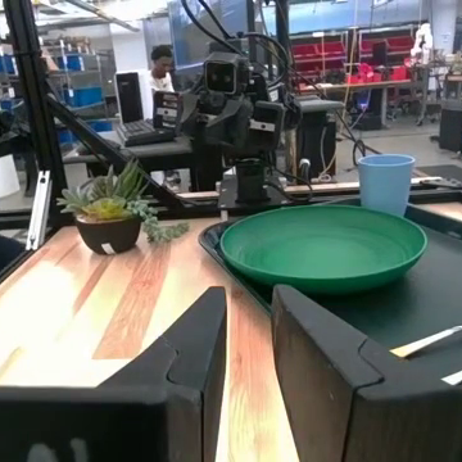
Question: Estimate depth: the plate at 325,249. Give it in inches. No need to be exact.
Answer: Roughly 23 in.

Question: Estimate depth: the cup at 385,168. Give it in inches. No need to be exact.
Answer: Roughly 23 in.

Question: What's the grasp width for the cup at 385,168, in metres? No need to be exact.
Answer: Roughly 0.07 m.

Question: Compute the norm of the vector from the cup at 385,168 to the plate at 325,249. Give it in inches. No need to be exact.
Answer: Roughly 6 in.

